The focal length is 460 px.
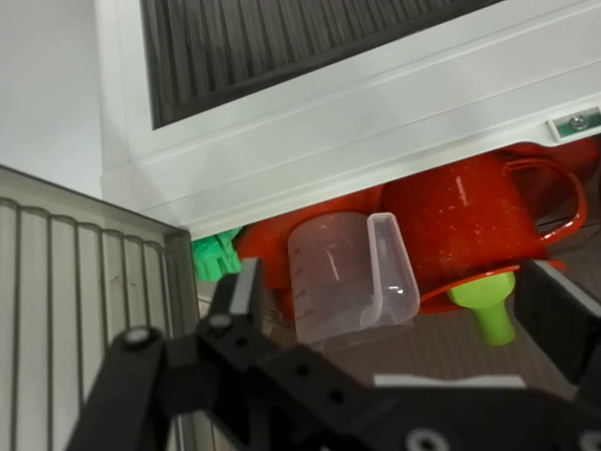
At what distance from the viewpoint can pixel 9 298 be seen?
149 millimetres

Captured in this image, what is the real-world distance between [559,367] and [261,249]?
0.21m

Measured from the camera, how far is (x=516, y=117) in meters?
0.20

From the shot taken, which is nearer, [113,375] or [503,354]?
[113,375]

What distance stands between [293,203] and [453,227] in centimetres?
10.1

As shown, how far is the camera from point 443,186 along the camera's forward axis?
0.28m

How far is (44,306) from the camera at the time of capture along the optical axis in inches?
6.25

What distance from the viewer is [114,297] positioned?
0.613ft

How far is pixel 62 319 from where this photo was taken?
0.16m

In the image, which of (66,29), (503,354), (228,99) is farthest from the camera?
(66,29)

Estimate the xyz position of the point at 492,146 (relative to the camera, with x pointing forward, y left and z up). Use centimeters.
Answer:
(20.9, -8.7, 3.6)

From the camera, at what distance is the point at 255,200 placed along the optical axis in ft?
0.73

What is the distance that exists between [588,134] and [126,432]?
0.21 metres

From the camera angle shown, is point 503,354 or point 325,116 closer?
point 325,116

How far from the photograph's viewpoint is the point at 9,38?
80.8 centimetres

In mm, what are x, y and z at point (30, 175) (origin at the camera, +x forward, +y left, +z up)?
(160, 94, 17)

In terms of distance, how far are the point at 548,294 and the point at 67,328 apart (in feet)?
0.53

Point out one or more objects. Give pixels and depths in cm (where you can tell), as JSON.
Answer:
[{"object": "clear measuring cup", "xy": [331, 275]}, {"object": "red mug", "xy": [457, 218], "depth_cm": 26.7}]
